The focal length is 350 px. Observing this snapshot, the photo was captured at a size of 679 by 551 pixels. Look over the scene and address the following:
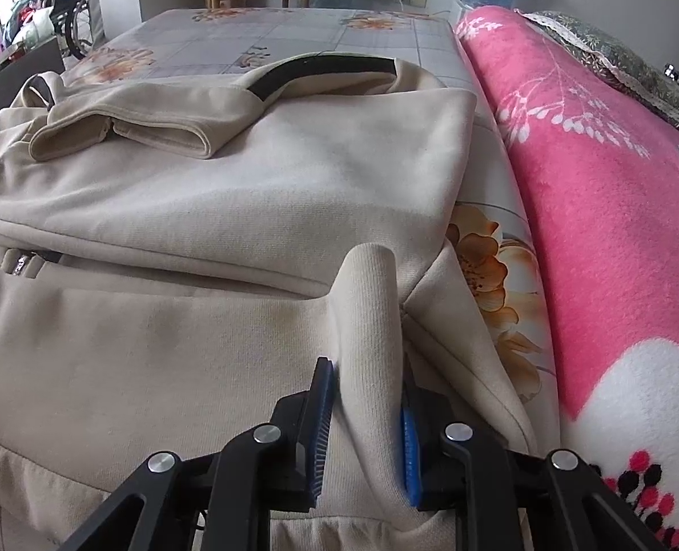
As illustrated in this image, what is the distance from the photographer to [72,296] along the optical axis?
0.137 meters

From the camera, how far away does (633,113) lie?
32.3 centimetres

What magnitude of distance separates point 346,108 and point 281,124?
50 mm

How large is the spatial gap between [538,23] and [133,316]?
77.5cm

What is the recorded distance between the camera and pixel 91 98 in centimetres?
20.7

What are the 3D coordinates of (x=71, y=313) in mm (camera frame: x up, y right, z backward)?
(-17, -129, -132)

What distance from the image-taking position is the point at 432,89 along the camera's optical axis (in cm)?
23.2

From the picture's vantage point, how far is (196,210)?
147 millimetres

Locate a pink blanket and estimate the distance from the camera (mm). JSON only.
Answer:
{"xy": [621, 225], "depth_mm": 166}

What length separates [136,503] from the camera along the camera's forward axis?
5.4 cm

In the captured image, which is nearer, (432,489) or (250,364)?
(432,489)

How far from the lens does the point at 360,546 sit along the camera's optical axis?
0.089 m

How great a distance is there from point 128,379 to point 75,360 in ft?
0.112

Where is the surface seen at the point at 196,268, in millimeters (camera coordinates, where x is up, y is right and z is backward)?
(3, -63, -145)

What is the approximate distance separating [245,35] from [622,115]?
497 mm

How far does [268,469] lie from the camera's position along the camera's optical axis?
0.228ft

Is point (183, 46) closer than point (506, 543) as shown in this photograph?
No

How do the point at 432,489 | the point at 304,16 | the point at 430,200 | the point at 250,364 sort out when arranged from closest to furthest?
1. the point at 432,489
2. the point at 250,364
3. the point at 430,200
4. the point at 304,16
